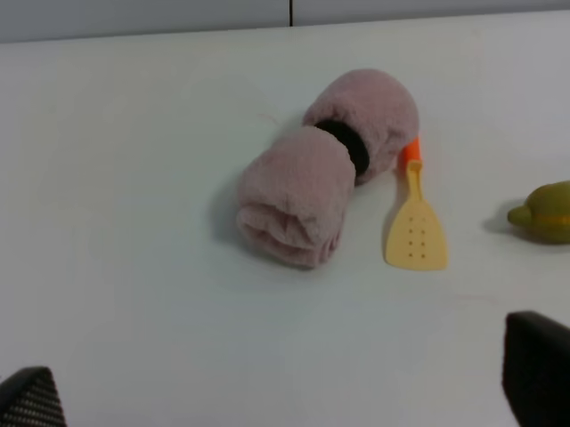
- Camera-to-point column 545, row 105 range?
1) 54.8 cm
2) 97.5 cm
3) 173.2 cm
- 1
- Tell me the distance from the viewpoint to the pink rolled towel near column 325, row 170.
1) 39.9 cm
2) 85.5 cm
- 1
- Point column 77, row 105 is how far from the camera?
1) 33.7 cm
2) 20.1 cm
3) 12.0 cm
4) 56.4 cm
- 4
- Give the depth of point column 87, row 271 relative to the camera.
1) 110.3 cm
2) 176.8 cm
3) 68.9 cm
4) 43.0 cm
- 4
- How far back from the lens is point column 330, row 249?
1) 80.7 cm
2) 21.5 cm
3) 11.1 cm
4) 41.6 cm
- 4
